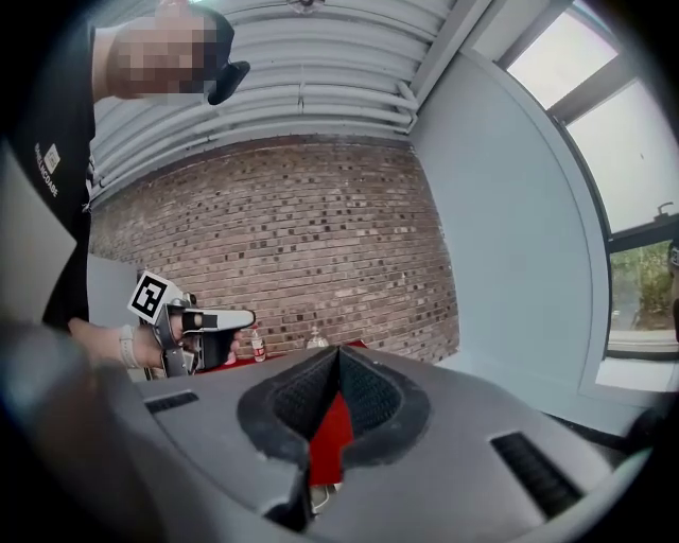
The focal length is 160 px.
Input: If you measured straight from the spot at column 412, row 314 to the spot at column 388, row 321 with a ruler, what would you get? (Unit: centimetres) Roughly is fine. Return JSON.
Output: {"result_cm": 19}
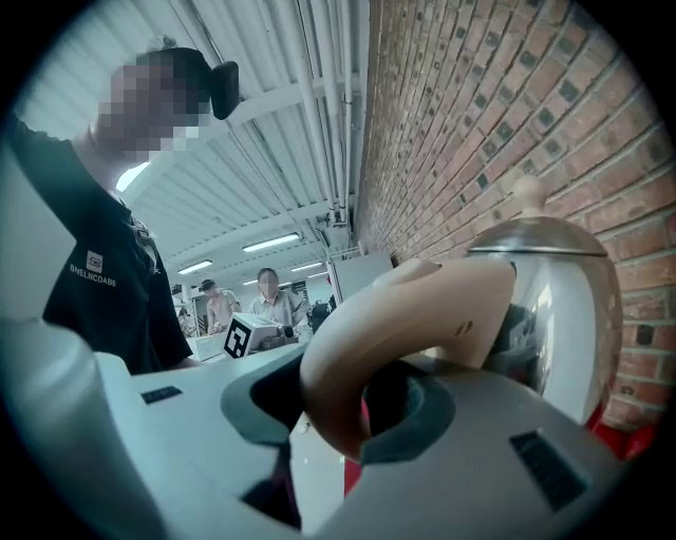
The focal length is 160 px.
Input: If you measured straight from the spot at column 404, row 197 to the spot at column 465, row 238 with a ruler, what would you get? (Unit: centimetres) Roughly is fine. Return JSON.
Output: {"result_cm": 51}
